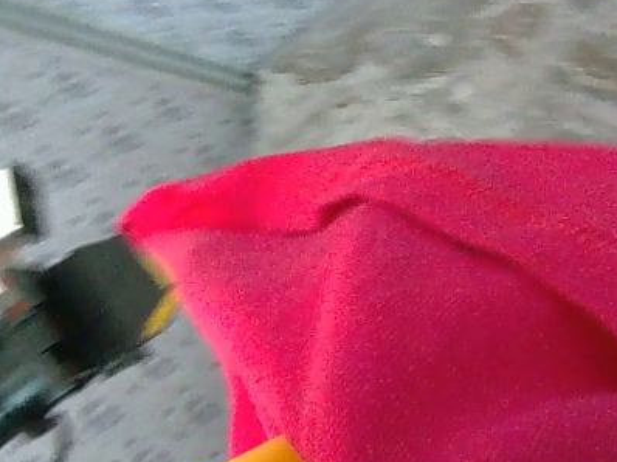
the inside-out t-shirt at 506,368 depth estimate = 9.0 cm
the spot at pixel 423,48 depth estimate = 55.9 cm
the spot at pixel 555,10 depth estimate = 43.9 cm
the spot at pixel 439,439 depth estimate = 7.5 cm
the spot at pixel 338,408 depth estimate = 7.8 cm
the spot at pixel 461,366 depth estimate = 8.8 cm
